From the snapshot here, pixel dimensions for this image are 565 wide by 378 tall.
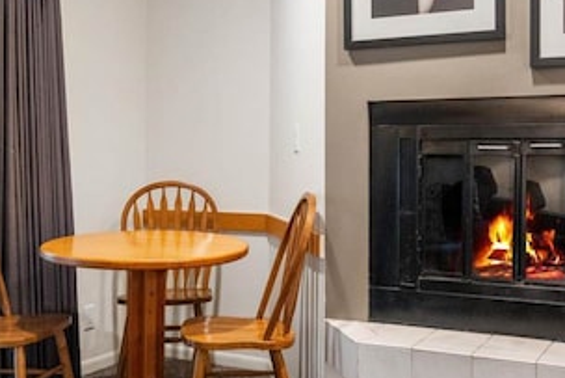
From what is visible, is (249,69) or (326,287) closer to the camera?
(326,287)

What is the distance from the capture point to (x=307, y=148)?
3.02 meters

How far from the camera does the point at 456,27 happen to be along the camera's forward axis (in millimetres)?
2516

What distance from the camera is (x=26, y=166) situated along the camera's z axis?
3311mm

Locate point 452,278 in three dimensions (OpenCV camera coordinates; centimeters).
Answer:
(61, 32, 261)

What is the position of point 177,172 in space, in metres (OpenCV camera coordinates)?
(-0.56, -0.09, 4.02)

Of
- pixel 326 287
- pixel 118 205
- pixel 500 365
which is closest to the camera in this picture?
pixel 500 365

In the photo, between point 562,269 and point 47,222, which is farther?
point 47,222

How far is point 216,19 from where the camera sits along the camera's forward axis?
3847mm

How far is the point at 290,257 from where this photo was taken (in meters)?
2.81

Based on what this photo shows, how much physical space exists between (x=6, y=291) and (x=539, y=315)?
2.16 meters

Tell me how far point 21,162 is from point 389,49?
1687 mm

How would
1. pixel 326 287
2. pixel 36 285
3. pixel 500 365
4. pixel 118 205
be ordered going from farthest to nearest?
1. pixel 118 205
2. pixel 36 285
3. pixel 326 287
4. pixel 500 365

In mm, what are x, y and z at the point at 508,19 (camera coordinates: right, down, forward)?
(766, -574, 2443)

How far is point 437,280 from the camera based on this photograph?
262 cm

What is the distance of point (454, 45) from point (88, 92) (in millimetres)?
1999

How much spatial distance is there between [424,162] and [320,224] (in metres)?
0.48

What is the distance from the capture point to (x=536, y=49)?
2.40 meters

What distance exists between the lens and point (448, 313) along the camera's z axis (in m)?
2.61

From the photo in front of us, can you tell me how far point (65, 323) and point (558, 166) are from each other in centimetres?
197

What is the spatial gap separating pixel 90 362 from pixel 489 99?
8.06 feet

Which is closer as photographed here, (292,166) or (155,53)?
(292,166)

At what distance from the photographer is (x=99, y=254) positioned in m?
2.68
